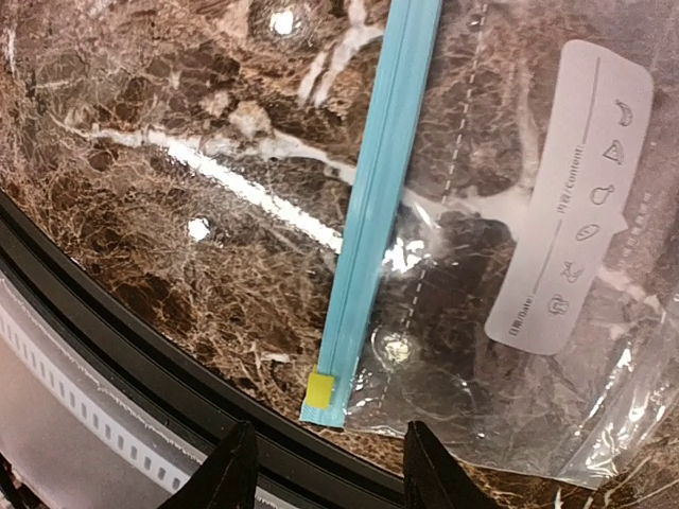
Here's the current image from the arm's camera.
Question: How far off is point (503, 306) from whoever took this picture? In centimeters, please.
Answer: 10.3cm

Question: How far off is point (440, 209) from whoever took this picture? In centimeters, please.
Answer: 9.9cm

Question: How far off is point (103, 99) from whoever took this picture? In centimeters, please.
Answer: 11.7cm

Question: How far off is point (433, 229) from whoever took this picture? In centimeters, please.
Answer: 10.2cm

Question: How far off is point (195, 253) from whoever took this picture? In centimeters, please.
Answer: 12.5cm

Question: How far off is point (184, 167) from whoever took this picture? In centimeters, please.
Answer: 11.6cm

